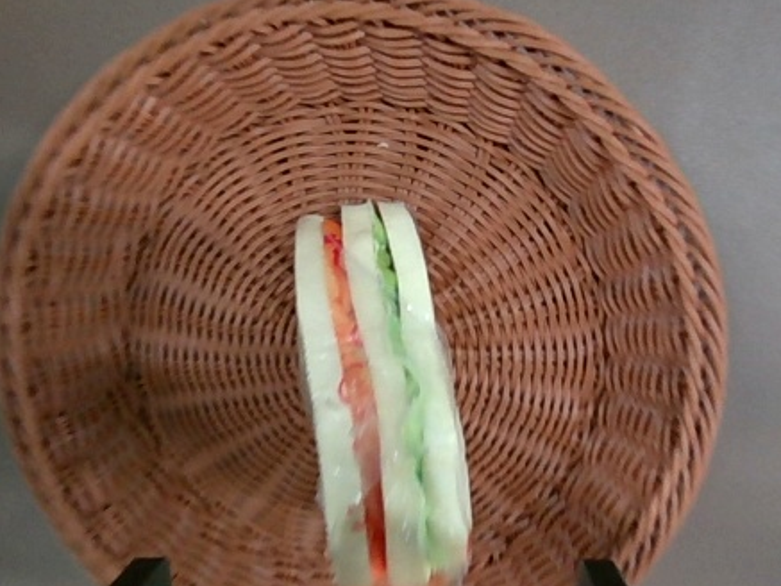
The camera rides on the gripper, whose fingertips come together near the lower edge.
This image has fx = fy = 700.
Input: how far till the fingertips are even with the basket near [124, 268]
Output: ~15.8 cm.
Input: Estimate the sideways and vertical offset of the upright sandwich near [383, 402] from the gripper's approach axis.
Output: 0.4 cm left; 2.1 cm up.
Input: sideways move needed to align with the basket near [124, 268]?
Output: 12.4 cm left.
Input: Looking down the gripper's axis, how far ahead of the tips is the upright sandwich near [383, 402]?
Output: ~7.8 cm.
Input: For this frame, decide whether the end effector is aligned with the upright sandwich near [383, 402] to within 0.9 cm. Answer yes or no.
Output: No.
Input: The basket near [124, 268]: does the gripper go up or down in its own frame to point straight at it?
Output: Up.
